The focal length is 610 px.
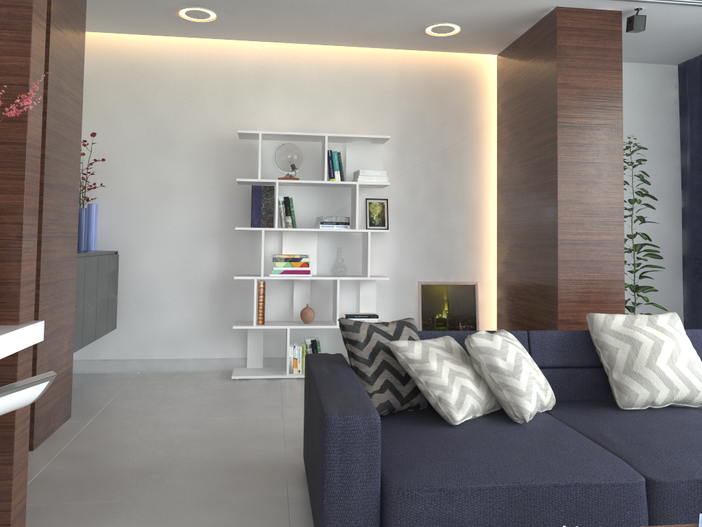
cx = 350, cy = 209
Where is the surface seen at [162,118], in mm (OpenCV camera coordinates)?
(-1466, -706, 4699)

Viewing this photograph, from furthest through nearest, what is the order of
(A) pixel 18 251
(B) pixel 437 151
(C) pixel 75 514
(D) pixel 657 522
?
(B) pixel 437 151
(C) pixel 75 514
(D) pixel 657 522
(A) pixel 18 251

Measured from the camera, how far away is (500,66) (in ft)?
16.0

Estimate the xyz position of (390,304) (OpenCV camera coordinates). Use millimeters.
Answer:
(317, 762, 4865)

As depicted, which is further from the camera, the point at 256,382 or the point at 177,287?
the point at 177,287

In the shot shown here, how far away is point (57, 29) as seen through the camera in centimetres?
307

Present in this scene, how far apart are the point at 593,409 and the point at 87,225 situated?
140 inches

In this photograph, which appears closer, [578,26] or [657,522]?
[657,522]

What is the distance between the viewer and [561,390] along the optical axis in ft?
9.05

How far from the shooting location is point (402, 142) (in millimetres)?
4944

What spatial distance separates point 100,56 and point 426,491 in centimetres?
412

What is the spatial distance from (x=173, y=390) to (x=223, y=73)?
2.40m

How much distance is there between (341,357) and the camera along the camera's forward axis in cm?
264

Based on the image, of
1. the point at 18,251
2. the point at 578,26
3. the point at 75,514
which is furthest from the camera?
the point at 578,26

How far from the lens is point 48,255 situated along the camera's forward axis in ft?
9.88

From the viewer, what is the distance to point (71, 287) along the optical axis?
3.38 meters

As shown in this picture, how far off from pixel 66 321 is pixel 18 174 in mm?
1807

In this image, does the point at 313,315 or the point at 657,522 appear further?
the point at 313,315

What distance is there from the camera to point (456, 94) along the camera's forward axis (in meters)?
5.03

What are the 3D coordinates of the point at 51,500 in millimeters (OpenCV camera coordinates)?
(-1155, 1120, 2331)

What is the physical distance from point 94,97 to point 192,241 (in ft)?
4.38

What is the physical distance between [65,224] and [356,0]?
2.20 m

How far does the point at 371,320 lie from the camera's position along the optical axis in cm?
457
